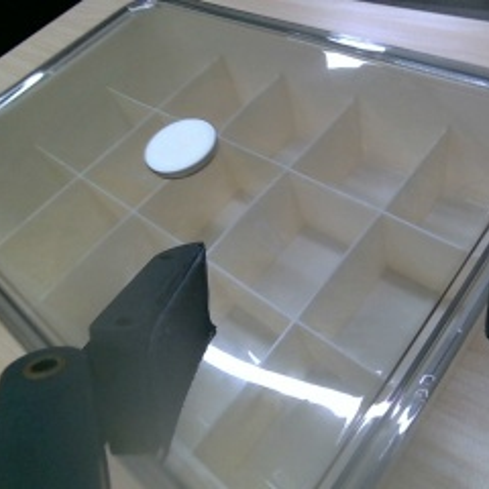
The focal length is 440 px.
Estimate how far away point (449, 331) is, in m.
0.129
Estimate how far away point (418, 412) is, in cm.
12.1
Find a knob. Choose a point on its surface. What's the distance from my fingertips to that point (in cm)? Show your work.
Where the fingertips would meet: at (344, 269), depth ≈ 11.2 cm
Knob: at (182, 149), depth ≈ 20.2 cm
Forward = object depth − fingertip depth = 20.2 − 11.2 = 9.0 cm
Right of the fingertips ≈ -6.7 cm
Down from the fingertips ≈ -5.0 cm
Total distance = √(forward² + right² + down²) = √(9.0² + (-6.7)² + (-5.0)²) = 12.3 cm
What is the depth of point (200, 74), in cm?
29.6
